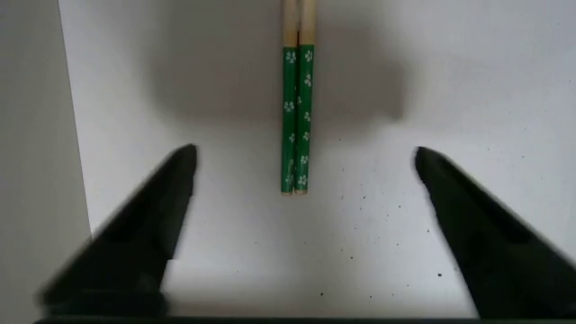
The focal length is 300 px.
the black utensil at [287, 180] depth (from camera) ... not in view
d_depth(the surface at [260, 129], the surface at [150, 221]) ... 77 millimeters
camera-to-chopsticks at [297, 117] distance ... 149 millimeters
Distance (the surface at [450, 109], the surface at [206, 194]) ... 138 millimeters
